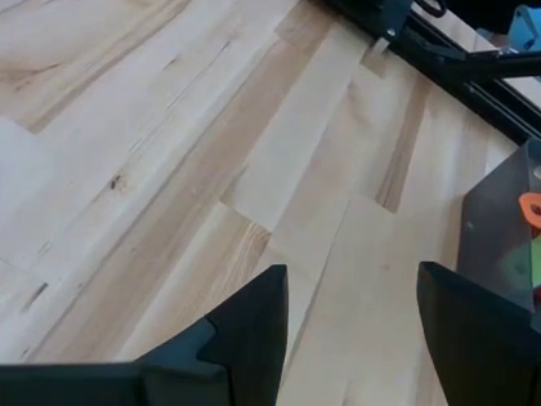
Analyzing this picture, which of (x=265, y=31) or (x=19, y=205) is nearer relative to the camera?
(x=19, y=205)

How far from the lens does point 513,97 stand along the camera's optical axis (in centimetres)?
49.7

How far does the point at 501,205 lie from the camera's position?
33.2cm

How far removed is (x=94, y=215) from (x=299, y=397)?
0.527 feet

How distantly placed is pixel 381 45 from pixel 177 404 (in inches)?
18.43

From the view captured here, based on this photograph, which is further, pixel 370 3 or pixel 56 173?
pixel 370 3

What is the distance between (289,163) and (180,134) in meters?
0.084

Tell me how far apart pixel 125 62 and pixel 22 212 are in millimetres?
134

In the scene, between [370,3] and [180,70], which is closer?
[180,70]

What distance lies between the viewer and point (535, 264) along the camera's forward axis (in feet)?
0.962

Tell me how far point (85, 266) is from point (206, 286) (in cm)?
6.7

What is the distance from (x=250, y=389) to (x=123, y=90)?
10.87 inches

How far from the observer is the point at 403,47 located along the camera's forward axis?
463 millimetres

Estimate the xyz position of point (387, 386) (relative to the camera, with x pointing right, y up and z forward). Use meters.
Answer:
(0.078, -0.122, 0.270)

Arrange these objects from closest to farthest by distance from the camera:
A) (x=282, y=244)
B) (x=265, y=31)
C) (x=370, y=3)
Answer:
(x=282, y=244) < (x=265, y=31) < (x=370, y=3)

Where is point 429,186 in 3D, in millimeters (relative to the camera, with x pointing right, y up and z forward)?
(151, 16, 384)

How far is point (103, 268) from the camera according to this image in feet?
0.790

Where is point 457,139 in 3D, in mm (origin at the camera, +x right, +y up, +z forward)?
(206, 69, 439)

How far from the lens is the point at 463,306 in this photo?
7.6 cm

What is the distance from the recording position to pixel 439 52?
18.13 inches

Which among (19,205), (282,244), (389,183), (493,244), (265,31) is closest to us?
(19,205)

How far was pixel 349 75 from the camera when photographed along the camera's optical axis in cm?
41.6

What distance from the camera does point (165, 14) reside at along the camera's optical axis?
1.161ft
